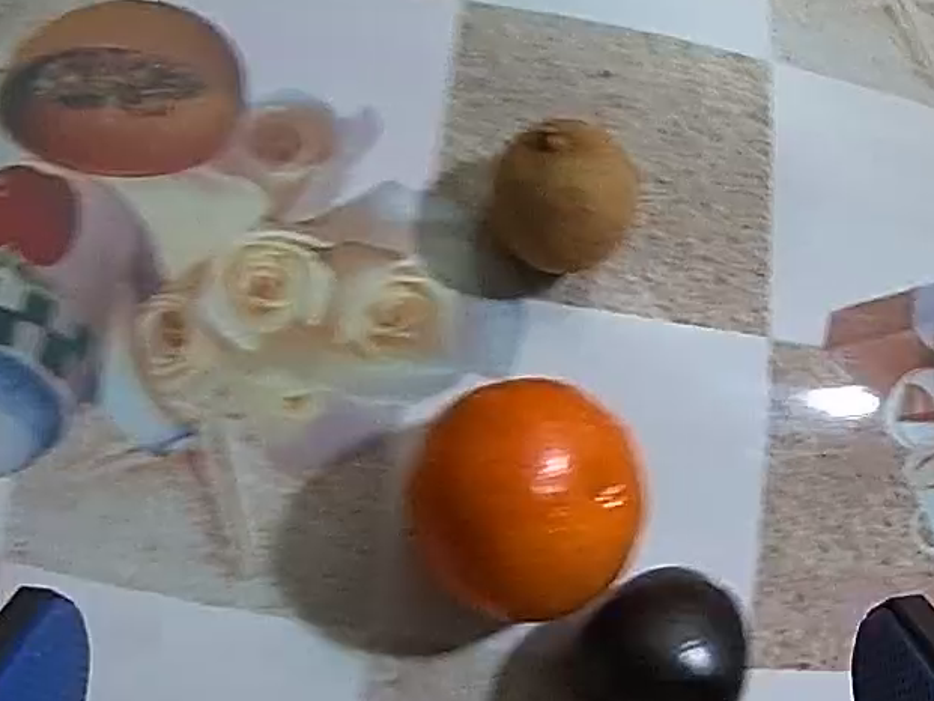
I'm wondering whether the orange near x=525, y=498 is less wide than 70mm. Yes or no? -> Yes
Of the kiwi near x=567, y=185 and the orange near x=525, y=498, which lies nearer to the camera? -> The orange
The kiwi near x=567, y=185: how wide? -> About 24mm
